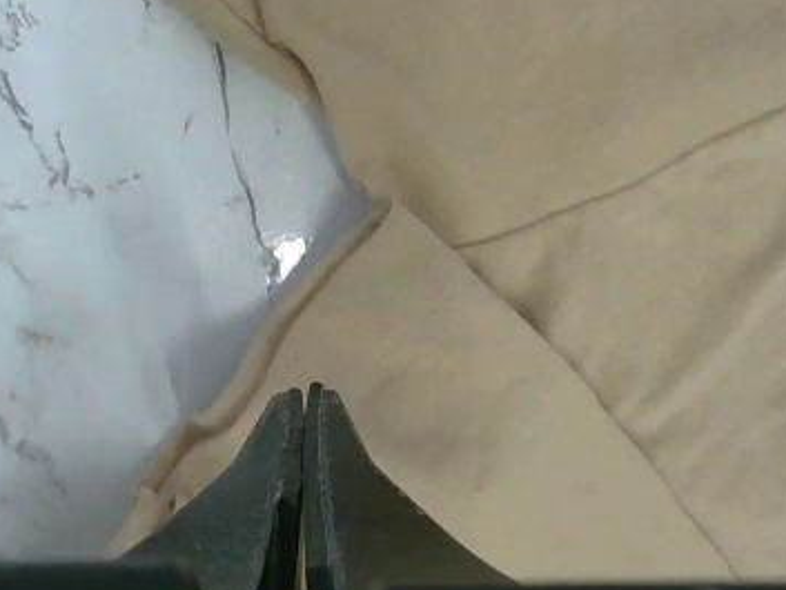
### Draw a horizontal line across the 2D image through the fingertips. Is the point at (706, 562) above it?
no

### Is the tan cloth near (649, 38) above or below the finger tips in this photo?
above

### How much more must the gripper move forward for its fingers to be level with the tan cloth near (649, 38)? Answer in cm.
10.0 cm

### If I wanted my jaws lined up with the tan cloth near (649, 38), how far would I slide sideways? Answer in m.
0.082 m right

